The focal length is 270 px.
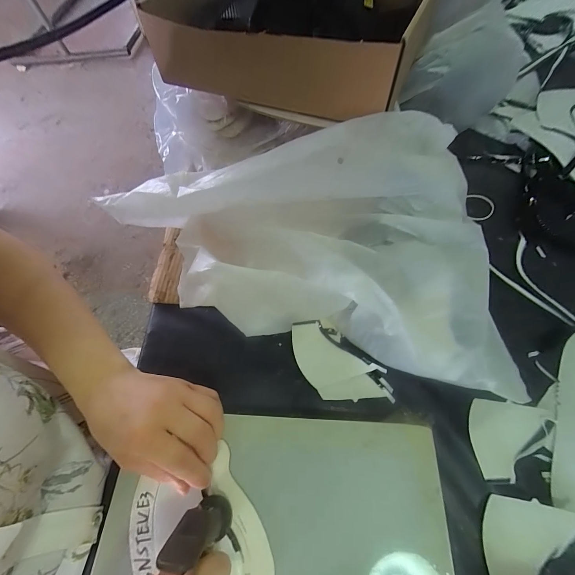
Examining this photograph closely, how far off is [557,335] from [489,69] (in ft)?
1.161

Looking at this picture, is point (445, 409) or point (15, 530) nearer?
point (15, 530)

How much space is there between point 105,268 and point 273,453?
1271 mm

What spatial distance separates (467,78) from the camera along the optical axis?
353 millimetres

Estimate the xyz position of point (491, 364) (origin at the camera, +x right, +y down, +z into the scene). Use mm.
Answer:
(185, 69, 243)

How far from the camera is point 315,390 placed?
0.948 ft

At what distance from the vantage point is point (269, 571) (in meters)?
0.211

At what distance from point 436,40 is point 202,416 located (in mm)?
566

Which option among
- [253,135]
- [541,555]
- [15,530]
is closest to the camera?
[15,530]

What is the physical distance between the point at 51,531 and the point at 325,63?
0.508m

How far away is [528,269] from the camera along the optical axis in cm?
34.3

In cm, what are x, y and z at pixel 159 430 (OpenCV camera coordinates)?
(-9.8, 11.0, 20.5)

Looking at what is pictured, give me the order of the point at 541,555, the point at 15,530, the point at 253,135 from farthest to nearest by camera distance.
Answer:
the point at 253,135 → the point at 541,555 → the point at 15,530

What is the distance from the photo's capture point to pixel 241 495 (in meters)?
0.235

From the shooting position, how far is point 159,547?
0.721 ft

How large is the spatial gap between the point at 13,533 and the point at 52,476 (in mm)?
82

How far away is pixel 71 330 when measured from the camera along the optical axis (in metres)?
0.260

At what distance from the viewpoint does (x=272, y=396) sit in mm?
289

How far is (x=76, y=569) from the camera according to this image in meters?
0.229

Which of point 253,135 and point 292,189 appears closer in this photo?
point 292,189

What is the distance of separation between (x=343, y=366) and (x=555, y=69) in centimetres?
72.1

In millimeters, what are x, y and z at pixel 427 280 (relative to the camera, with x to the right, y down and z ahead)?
(142, -7, 272)

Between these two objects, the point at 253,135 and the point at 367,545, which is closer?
the point at 367,545
